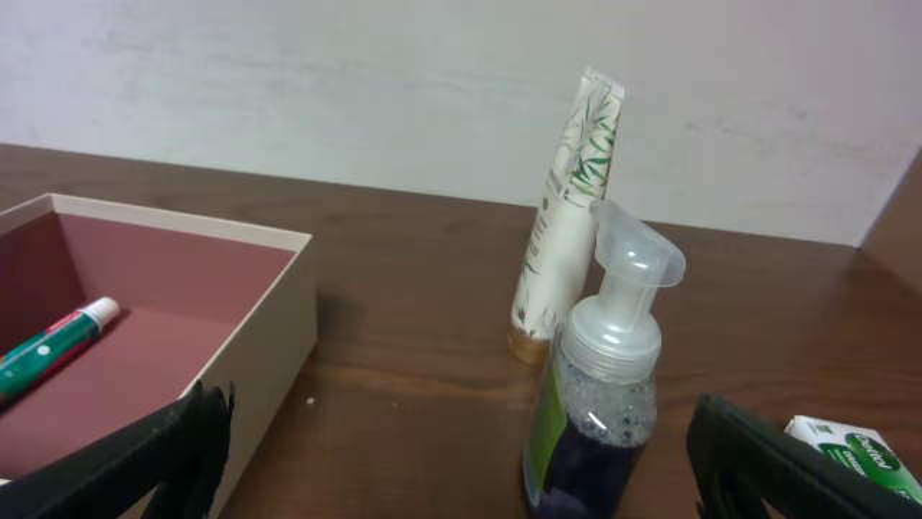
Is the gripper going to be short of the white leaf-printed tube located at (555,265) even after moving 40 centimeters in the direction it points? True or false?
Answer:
false
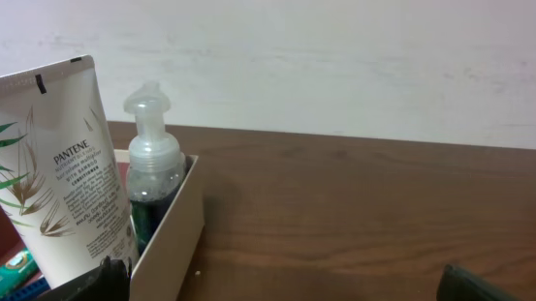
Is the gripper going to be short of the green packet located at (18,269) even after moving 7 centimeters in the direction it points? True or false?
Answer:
true
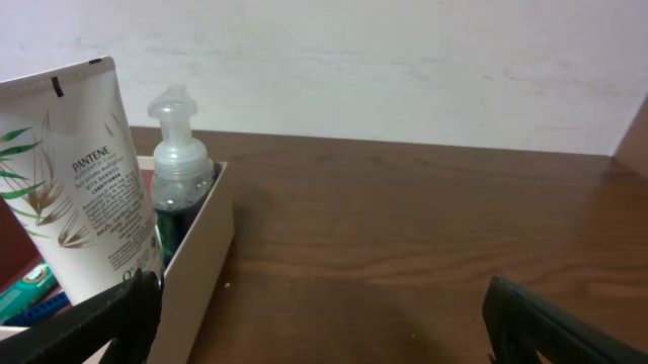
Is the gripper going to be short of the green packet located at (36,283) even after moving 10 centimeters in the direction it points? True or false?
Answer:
true
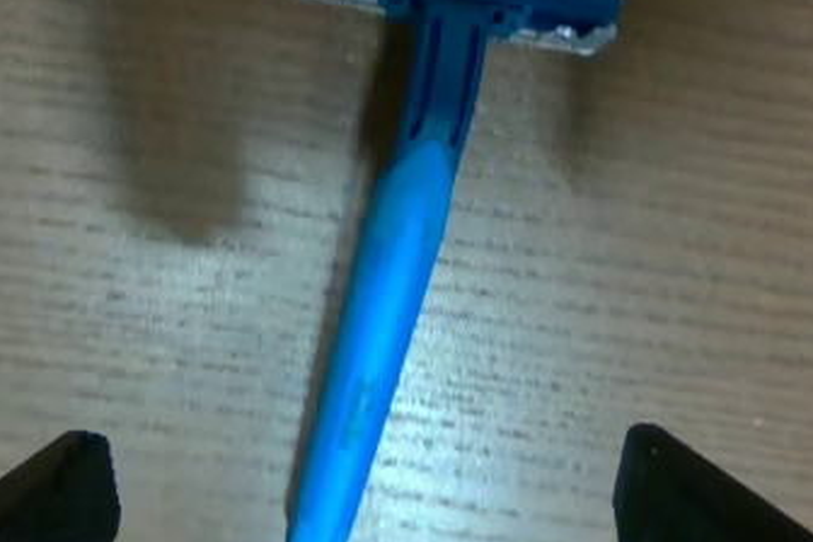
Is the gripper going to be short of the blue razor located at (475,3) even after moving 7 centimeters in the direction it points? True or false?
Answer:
false
